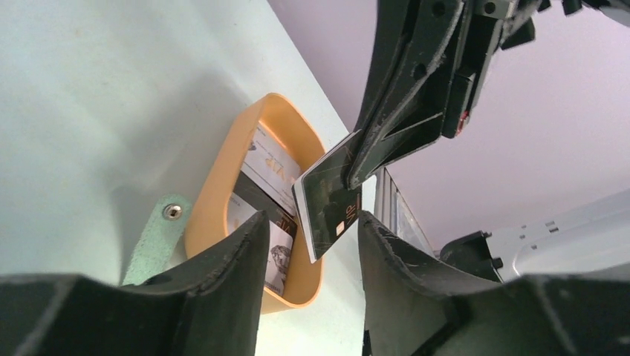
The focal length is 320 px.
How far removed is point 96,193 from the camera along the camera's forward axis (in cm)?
17.0

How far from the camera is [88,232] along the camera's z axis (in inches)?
6.26

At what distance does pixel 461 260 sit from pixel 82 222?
14.41 inches

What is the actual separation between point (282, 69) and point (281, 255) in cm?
27.3

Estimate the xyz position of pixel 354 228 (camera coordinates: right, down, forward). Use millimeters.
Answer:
(51, 66, 432)

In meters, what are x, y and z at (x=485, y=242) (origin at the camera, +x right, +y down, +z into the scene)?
(0.197, 0.074, 0.370)

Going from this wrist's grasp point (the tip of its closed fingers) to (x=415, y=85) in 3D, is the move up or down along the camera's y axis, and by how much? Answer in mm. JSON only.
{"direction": "up", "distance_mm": 72}

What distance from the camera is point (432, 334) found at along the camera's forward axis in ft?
0.184

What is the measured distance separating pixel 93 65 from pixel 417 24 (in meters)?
0.195

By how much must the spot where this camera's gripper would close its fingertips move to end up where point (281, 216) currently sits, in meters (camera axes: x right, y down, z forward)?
(-0.029, 0.014, 0.126)

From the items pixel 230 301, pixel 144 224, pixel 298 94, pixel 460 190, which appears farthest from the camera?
pixel 460 190

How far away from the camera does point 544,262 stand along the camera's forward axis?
1.060 ft

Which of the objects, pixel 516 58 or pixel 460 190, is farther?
pixel 460 190

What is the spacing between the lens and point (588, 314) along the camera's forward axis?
3.1cm

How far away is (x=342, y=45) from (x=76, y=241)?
1.642 ft

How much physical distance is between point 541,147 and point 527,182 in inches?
3.22

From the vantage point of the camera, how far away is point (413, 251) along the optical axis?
0.306 feet

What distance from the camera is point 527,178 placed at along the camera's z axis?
631mm

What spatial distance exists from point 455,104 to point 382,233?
139 millimetres

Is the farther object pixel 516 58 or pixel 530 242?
pixel 516 58

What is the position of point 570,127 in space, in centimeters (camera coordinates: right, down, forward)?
(45.0, -9.1, 55.9)

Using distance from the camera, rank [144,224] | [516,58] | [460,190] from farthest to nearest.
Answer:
1. [460,190]
2. [516,58]
3. [144,224]

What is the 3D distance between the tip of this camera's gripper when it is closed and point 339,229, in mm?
83

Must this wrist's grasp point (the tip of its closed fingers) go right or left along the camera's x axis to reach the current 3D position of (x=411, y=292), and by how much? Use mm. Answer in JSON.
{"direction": "right", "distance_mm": 21}

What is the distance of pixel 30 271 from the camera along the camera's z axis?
5.32 inches

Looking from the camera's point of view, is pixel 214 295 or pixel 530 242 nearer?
pixel 214 295

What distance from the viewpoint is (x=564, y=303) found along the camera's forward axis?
32 mm
